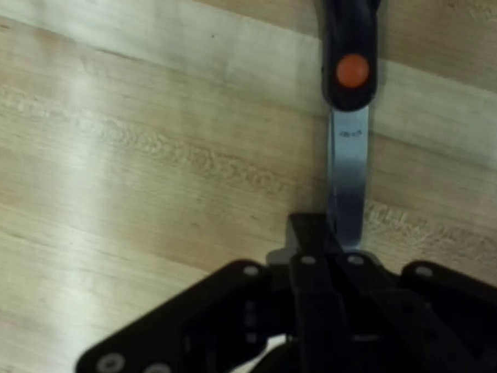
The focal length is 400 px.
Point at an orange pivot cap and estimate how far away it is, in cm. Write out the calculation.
Pixel: (352, 68)
Edge pixels: (353, 54), (353, 88)
Size in pixels = 88 − 54 = 34 px
Real size ≈ 1.2 cm
Depth = focal length × real size ÷ size in pixels = 400 × 1.2 ÷ 34 = 14.1 cm
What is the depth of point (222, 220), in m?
0.175
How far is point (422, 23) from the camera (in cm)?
15.0
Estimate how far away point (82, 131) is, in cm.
17.2
